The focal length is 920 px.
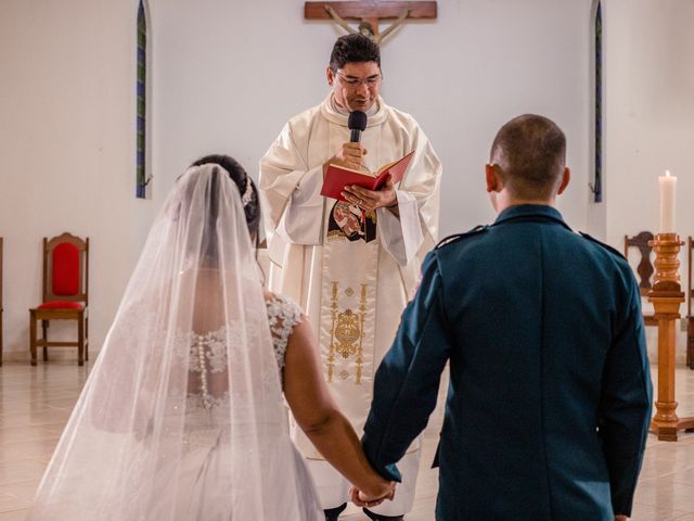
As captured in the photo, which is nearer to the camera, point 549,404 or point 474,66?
point 549,404

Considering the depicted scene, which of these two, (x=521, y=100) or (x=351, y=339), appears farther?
(x=521, y=100)

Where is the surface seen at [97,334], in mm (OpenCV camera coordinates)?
(-2530, 752, 9273)

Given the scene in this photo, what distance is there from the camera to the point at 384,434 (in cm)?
193

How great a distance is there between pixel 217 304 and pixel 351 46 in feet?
5.54

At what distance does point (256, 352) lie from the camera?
2.00 m

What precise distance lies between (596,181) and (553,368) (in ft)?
26.7

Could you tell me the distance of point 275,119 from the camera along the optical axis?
385 inches

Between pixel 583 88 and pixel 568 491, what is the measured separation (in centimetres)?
847

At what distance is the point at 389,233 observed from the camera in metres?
3.54

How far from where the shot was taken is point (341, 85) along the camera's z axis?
3.57 m

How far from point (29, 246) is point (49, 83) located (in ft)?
5.42

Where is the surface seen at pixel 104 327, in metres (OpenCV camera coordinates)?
(-2.44, 0.67, 9.23)

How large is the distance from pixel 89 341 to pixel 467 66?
4.86 metres

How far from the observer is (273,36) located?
9.78 m

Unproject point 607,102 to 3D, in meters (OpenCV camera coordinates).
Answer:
(2.59, -1.57, 9.11)

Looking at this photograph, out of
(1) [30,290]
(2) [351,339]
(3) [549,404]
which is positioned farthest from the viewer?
(1) [30,290]

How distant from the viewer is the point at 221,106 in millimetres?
9750

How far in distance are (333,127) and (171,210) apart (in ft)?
5.57

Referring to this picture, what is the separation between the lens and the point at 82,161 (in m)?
9.22

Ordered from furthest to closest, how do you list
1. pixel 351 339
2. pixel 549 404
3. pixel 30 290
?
pixel 30 290 → pixel 351 339 → pixel 549 404

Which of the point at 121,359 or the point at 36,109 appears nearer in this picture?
the point at 121,359

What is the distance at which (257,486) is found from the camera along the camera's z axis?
1932 millimetres
